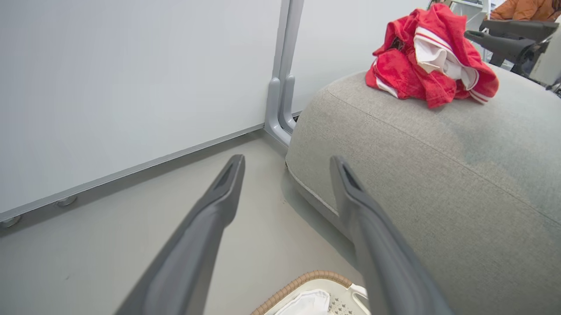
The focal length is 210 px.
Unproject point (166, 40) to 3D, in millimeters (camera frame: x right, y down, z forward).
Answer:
(-228, -253, 417)

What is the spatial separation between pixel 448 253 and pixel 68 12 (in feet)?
2.222

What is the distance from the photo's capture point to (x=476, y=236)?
27.8 cm

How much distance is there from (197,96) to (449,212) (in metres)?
0.555

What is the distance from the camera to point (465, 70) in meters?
0.336

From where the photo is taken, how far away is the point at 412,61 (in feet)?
1.178

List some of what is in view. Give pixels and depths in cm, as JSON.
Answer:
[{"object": "garment", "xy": [429, 61], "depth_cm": 33.4}, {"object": "pale wall", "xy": [132, 79], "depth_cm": 41.8}]

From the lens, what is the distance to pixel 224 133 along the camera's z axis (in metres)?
0.657

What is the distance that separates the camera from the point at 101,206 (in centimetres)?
45.2

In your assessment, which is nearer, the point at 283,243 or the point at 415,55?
the point at 415,55

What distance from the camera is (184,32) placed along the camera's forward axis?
429 millimetres

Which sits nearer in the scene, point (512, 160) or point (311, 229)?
point (512, 160)

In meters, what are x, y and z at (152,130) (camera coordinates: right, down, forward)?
(-0.307, -0.088, 0.507)

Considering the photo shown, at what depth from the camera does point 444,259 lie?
0.310 meters

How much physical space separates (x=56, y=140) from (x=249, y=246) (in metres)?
0.430

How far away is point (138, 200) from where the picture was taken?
0.483 meters

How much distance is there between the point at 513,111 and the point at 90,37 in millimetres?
728

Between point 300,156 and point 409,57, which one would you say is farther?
point 300,156
